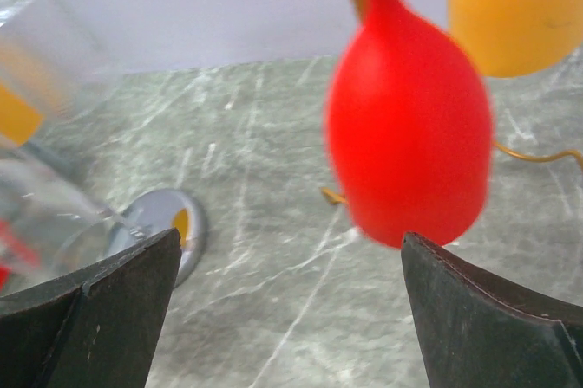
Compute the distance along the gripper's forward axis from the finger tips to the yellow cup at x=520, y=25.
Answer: about 11.4 cm
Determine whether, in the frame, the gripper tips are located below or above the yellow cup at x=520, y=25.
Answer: below
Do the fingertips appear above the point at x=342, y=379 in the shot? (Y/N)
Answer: Y
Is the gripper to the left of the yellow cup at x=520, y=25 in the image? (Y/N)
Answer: Y
